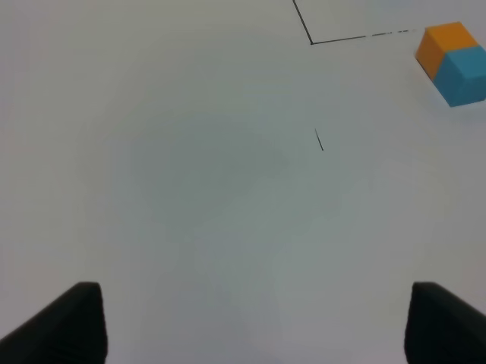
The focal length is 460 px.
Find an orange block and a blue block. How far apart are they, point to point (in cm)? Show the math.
Orange block: pixel (444, 38), depth ≈ 45.5 cm
Blue block: pixel (459, 80), depth ≈ 43.5 cm
Difference across the image ≈ 4.6 cm
Depth difference = 45.5 - 43.5 = 2.0 cm
Straight-line distance = sqrt(difference across the image^2 + depth difference^2) = sqrt(4.6^2 + 2.0^2) = 5.0 cm
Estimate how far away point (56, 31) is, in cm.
52.7
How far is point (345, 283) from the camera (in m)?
0.34
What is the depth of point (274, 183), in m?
0.40
